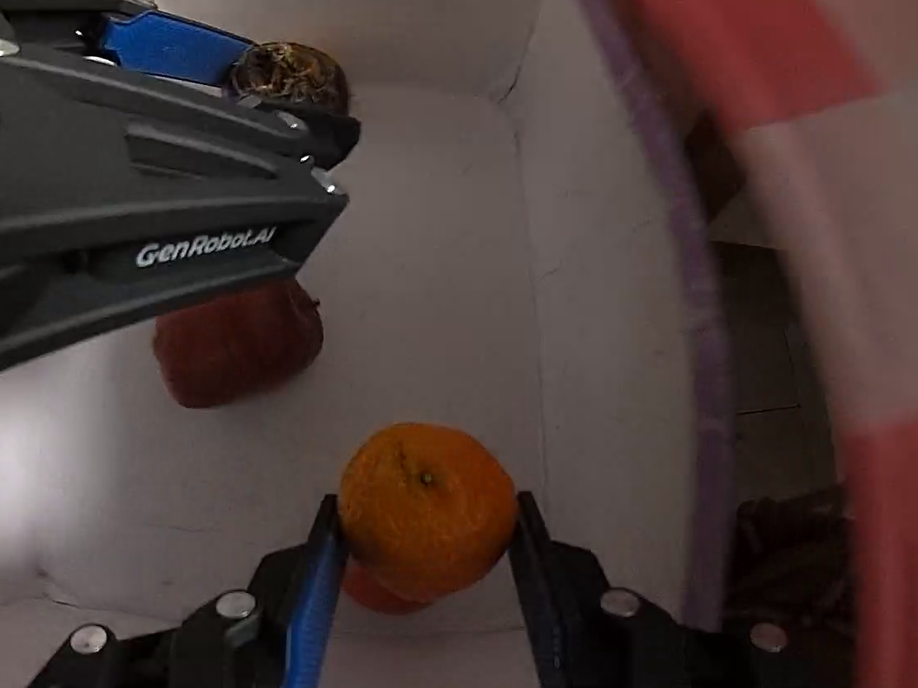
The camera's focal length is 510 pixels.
Operator: open gripper how much for the orange? Answer in millimetres. Answer in a sentence.
Robot: The real-world width of the orange is close to 37 millimeters.
Operator: What depth would a depth sensor at the camera report for the orange? Answer in millimetres. Answer in a sentence.
Robot: The estimated depth of the orange from the camera is 97 millimeters.
